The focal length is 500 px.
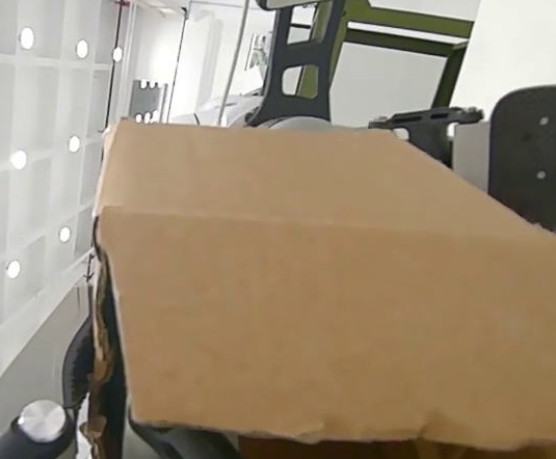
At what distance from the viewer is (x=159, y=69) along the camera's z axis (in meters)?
5.297

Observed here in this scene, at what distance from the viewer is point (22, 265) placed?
4665 millimetres

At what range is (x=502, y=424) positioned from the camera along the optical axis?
7.6 cm

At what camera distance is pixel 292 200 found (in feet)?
0.329

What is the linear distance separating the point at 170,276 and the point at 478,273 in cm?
5.1

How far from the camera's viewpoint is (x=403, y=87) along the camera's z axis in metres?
1.118

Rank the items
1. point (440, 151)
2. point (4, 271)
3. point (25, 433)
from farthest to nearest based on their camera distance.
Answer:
point (4, 271) > point (440, 151) > point (25, 433)

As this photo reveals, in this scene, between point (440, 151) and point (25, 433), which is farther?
point (440, 151)

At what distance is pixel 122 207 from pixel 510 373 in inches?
2.61

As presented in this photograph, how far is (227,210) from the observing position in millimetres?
92

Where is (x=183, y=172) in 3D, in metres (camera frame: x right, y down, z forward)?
(-0.019, -0.013, 0.106)

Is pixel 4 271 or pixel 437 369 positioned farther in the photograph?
pixel 4 271

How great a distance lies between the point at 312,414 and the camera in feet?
0.232

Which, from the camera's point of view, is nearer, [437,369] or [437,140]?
[437,369]

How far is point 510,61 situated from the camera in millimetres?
501

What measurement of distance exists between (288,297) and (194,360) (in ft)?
0.063

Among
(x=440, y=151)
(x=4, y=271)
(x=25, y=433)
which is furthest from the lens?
(x=4, y=271)

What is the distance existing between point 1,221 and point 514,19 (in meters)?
4.639

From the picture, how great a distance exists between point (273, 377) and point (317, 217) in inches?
1.32

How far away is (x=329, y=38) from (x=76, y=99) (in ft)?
17.327

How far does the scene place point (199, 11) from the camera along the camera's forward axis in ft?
16.500

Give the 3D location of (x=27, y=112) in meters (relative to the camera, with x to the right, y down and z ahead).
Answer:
(-2.255, -1.164, 4.315)

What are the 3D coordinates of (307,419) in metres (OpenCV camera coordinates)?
(0.005, 0.025, 0.070)
